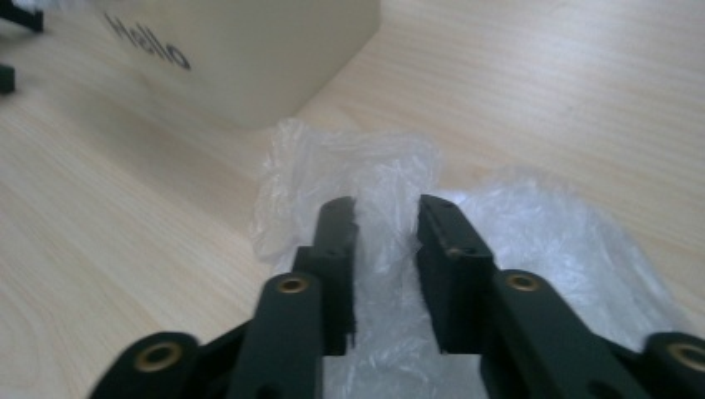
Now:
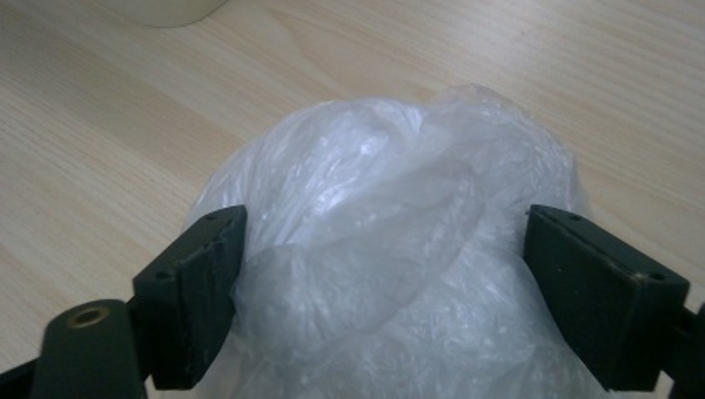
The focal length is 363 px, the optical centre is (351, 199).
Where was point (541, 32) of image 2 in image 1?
[588, 105]
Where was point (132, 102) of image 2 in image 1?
[235, 192]
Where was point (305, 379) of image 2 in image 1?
out of view
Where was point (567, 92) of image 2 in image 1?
[619, 162]
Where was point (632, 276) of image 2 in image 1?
on the gripper
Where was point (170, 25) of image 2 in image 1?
[262, 127]
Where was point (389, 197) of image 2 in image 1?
hidden
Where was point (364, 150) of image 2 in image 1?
hidden
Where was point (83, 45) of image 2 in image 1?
[199, 148]
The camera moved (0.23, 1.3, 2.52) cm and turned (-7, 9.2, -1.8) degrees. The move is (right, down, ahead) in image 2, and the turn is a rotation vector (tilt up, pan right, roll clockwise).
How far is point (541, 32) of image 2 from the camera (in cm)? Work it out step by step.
Match in image 1: (588, 105)
Lens distortion: small
With the camera's turn undone = (588, 105) rotated by (7, -9.2, 1.8) degrees = (522, 73)
Shift in y = 73 - 32 = 41 px
Pixels from centre = 73 - 199 = -126 px
Depth = (focal length · move down - pixels from centre · move ahead) / shift = (363 · 1.3 - (-126) · 2.52) / 41 = (471.9 - (-317.52)) / 41 = 789.42 / 41 = 19.3 cm
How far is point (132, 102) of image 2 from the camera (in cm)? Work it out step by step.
Match in image 1: (235, 192)
Lens distortion: small
With the camera's turn undone = (235, 192) rotated by (7, -9.2, 1.8) degrees = (166, 140)
Shift in y = 140 - 102 = 38 px
Pixels from centre = 140 - 199 = -59 px
Depth = (focal length · move down - pixels from centre · move ahead) / shift = (363 · 1.3 - (-59) · 2.52) / 38 = (471.9 - (-148.68)) / 38 = 620.58 / 38 = 16.3 cm
